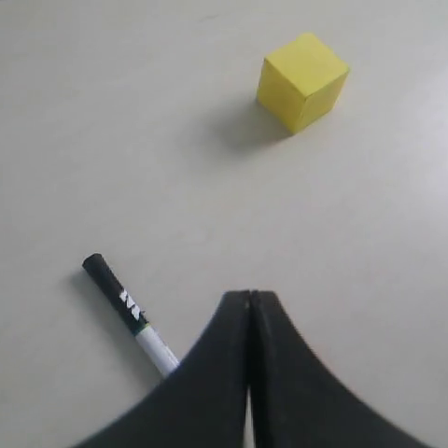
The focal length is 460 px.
[request] Which is closer to where the photo was taken from, the cube or the marker?
[reply] It's the marker.
[request] how far apart the cube at (x=304, y=81) and the marker at (x=125, y=302)
[reply] It comes to 25.8 centimetres.
[request] Before the grasp: does the cube fit within a 4.3 centimetres grip aperture? Reply YES or NO.
[reply] NO.
